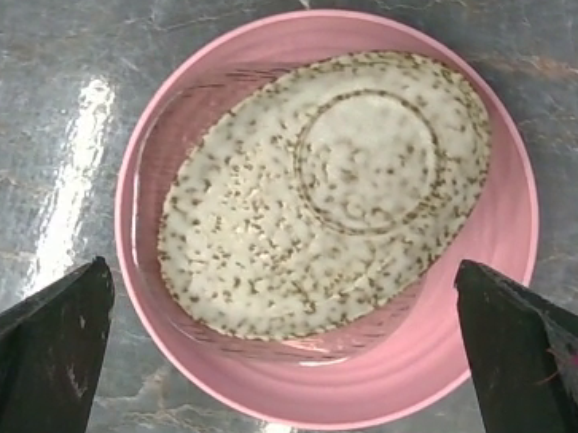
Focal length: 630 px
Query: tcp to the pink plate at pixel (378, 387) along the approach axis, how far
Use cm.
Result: Approx. 4.5cm.
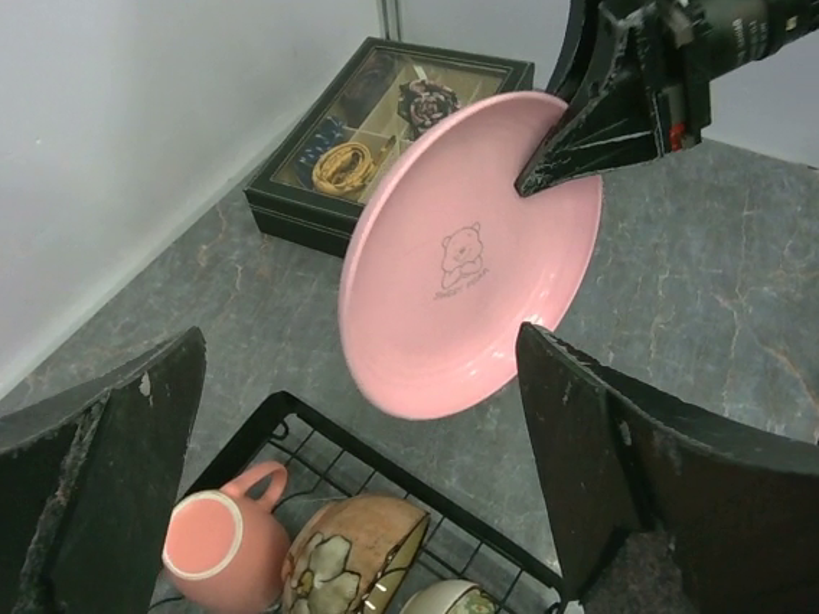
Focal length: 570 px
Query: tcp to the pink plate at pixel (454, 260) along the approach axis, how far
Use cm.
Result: Approx. 15.1cm.
